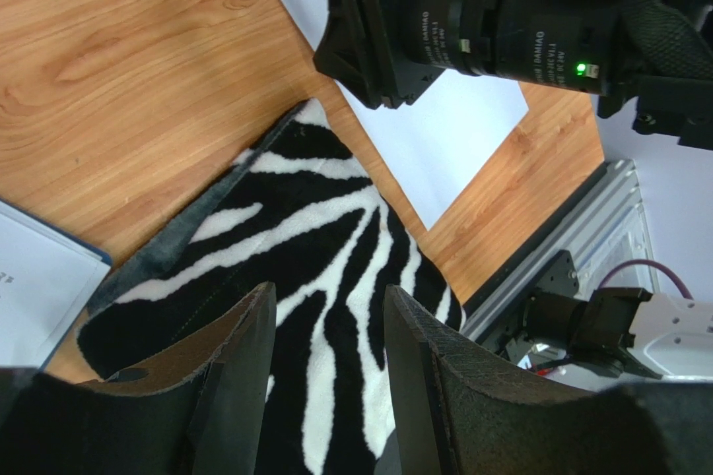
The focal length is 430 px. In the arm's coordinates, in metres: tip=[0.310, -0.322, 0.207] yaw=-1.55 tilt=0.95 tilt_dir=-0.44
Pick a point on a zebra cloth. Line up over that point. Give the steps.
Zebra cloth: pixel (291, 225)
Spot straight below the gripper: (208, 258)
Gap right in the image ≈ 0.058 m
Gap up in the image ≈ 0.021 m
Image right, in the arm's axes = (cos(yaw), sin(yaw)) = (cos(-1.55), sin(-1.55)) = (0.021, -1.000)
Image up, in the arm's axes = (-sin(yaw), cos(yaw)) = (1.000, 0.021)
Move = gap right * image right + gap up * image up = 0.058 * (0.021, -1.000) + 0.021 * (1.000, 0.021) = (0.022, -0.058) m
Target = tip + move = (0.310, -0.322) + (0.022, -0.058) = (0.332, -0.380) m
Distance to move = sqrt(0.022^2 + (-0.058)^2) = 0.062 m
Already lined up (within 0.02 m)? 0.062 >= 0.02, so no
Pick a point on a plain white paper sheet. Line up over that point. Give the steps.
Plain white paper sheet: pixel (438, 137)
Spot straight below the gripper: (208, 258)
Gap right in the image ≈ 0.242 m
Gap up in the image ≈ 0.108 m
Image right, in the arm's axes = (cos(yaw), sin(yaw)) = (cos(-1.55), sin(-1.55)) = (0.021, -1.000)
Image up, in the arm's axes = (-sin(yaw), cos(yaw)) = (1.000, 0.021)
Move = gap right * image right + gap up * image up = 0.242 * (0.021, -1.000) + 0.108 * (1.000, 0.021) = (0.113, -0.240) m
Target = tip + move = (0.310, -0.322) + (0.113, -0.240) = (0.423, -0.562) m
Distance to move = sqrt(0.113^2 + (-0.240)^2) = 0.265 m
Already lined up (within 0.02 m)? 0.265 >= 0.02, so no
